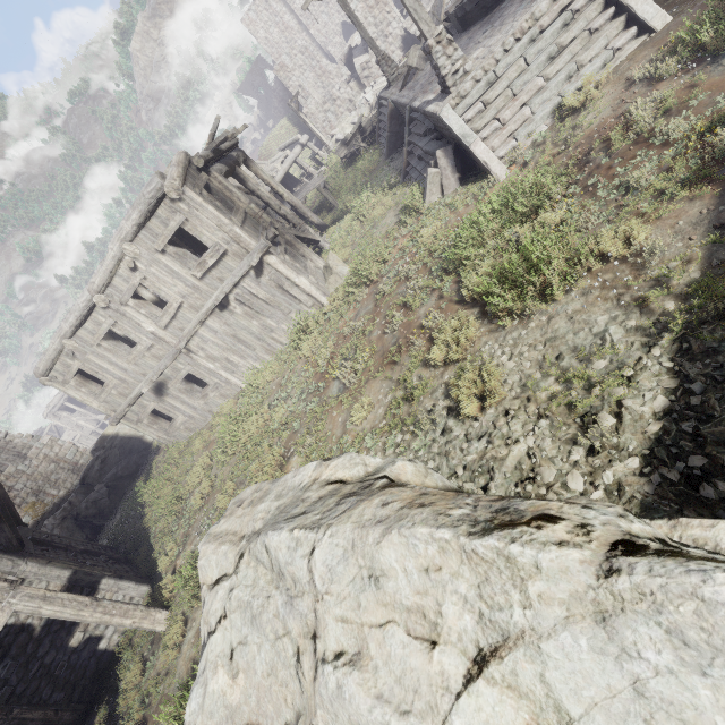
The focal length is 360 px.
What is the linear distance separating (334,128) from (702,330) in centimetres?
3410

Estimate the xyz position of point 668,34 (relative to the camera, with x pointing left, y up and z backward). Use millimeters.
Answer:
(-5736, 6138, -6785)

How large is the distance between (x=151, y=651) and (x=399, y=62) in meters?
34.6

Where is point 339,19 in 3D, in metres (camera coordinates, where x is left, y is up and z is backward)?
(2.67, 39.35, -41.62)

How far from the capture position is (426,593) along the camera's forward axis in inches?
82.6

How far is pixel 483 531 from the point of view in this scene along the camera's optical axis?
194 centimetres

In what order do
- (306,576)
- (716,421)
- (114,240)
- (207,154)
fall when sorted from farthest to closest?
(207,154)
(114,240)
(716,421)
(306,576)

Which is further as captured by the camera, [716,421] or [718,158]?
[718,158]

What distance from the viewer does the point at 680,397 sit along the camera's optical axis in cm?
355

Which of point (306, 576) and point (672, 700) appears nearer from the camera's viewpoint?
point (672, 700)

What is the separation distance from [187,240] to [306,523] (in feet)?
38.9

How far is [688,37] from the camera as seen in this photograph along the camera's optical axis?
5.95 metres

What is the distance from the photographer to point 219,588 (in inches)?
162

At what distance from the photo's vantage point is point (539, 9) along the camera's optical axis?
795cm

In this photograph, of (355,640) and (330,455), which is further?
(330,455)

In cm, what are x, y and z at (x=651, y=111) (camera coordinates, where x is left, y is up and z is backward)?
(-479, 416, -600)

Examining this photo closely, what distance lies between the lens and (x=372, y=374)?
7.46m

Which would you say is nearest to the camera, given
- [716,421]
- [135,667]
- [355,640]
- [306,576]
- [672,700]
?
[672,700]

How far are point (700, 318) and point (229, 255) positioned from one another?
10.4 meters

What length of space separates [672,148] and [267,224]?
10273 millimetres

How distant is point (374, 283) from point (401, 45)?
2895cm

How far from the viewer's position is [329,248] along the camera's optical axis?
14.2 metres

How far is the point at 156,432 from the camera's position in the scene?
48.0 ft
